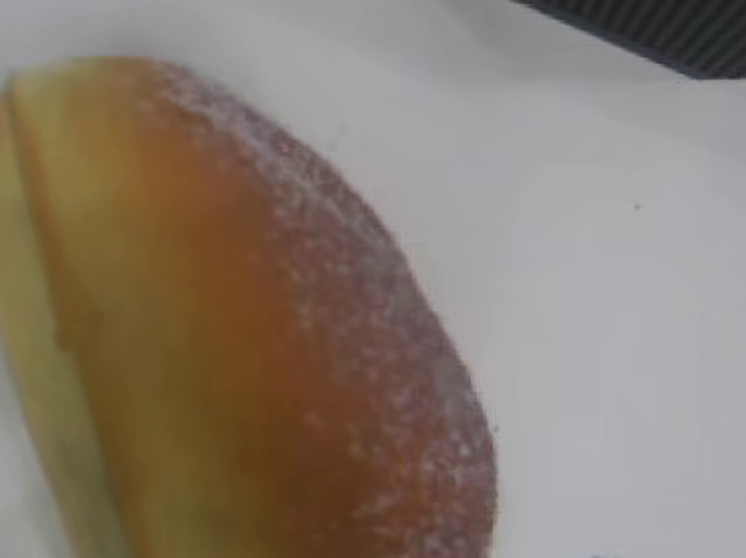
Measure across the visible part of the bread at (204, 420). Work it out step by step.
Physical size ~ 5.5 cm
Endpoints: (46, 471), (449, 343)
Size in pixels = sqrt((449 - 46)**2 + (471 - 343)**2) = 423 px
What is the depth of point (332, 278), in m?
0.12
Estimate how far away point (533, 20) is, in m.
0.18
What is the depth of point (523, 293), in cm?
19.3
